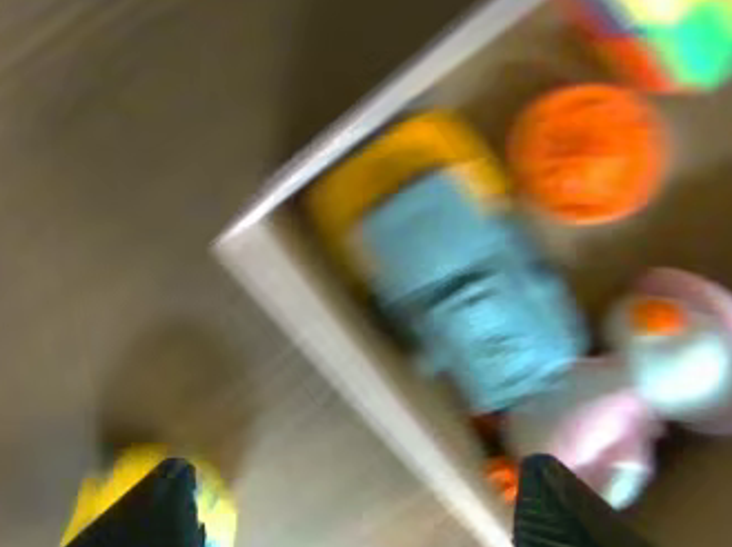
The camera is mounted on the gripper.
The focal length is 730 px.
The gripper tips — how far from the truck at (x=463, y=283)? ~13.8 centimetres
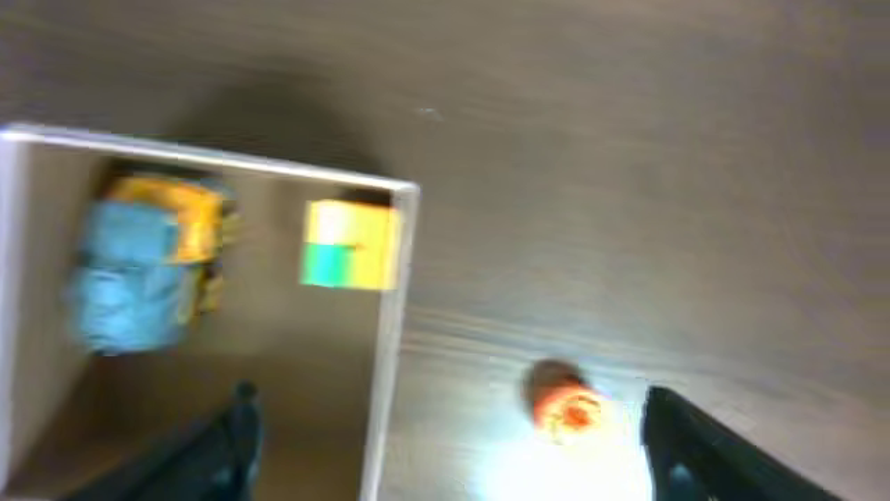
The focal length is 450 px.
The gripper tips — how far from the truck at (x=146, y=265)? ~21.9 centimetres
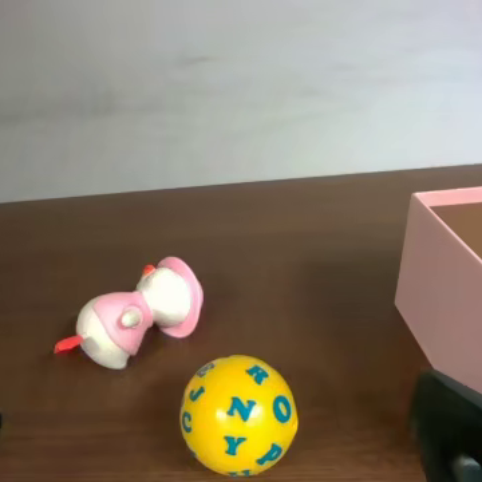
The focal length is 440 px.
The gripper tips — how far from the ball at (x=240, y=414)? ~14.7 centimetres
